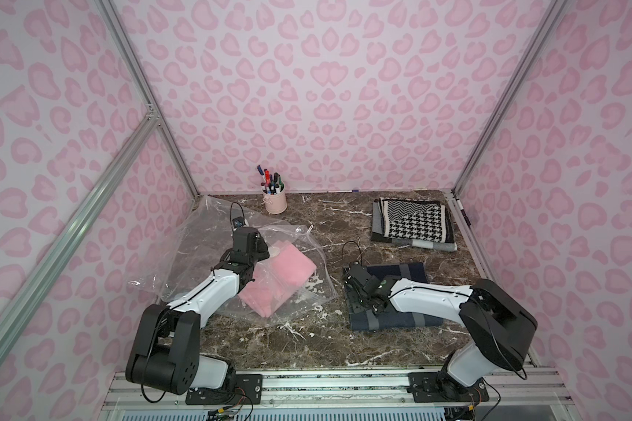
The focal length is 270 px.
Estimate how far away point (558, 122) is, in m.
0.769
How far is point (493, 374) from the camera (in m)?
0.783
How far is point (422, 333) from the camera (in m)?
0.849
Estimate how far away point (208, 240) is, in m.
1.069
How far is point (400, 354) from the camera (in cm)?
80.9
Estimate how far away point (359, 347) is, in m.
0.824
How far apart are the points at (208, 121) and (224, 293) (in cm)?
68.8
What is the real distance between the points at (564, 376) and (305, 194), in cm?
102.0
